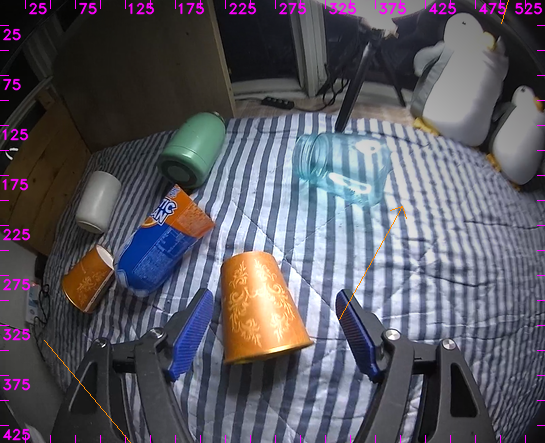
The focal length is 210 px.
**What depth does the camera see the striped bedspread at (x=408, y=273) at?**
Approx. 18.7 centimeters.

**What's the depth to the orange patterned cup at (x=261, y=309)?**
Approx. 14.3 centimeters.

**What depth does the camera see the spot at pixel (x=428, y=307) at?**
Approx. 16.8 centimeters.

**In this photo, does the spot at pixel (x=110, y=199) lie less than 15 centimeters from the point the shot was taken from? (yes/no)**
No.

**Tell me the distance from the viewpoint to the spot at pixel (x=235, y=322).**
Approx. 14.2 centimeters.

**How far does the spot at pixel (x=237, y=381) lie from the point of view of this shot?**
Approx. 17.2 centimeters.

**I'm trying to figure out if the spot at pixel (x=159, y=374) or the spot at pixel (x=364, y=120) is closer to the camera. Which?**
The spot at pixel (x=159, y=374).

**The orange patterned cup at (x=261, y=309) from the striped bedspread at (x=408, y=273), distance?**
Approx. 16.0 centimeters.

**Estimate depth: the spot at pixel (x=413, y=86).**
Approx. 28.5 centimeters.

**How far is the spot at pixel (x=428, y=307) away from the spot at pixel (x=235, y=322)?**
Approx. 19.3 centimeters.

